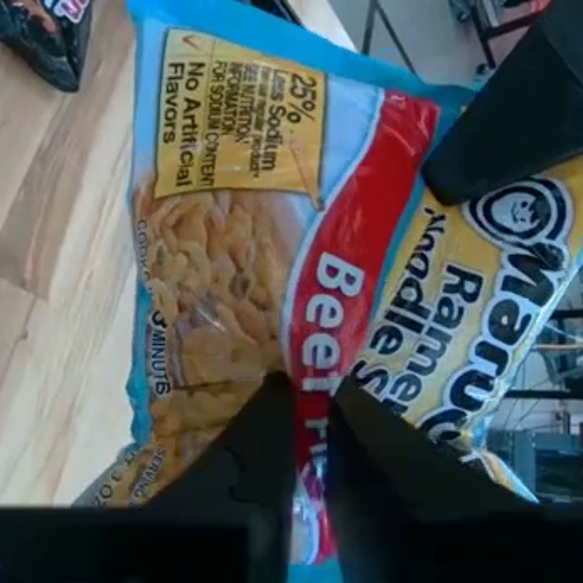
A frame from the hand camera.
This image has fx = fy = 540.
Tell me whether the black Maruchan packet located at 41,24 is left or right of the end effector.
Left.
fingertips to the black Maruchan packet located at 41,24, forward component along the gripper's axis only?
Around 23.1 cm.
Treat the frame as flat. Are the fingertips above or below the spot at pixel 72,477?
Above.
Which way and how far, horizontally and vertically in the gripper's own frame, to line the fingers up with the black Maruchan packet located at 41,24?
Left by 12.7 cm; up by 9.7 cm.
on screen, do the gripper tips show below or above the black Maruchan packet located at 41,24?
Below.
